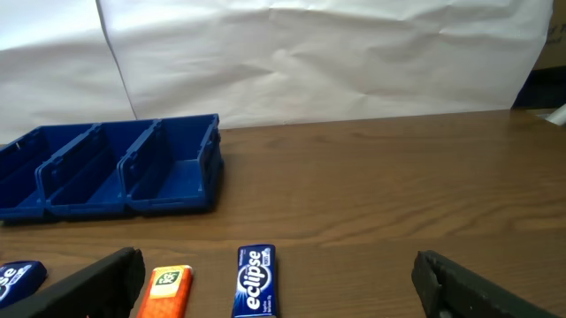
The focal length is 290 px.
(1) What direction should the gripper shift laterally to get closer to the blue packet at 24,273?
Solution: Left
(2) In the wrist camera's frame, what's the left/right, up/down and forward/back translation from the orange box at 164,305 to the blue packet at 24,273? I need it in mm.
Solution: Left: 150 millimeters, up: 17 millimeters, forward: 30 millimeters
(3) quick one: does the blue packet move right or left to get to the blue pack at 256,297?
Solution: Right
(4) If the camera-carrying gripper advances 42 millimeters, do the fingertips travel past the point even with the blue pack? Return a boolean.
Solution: False
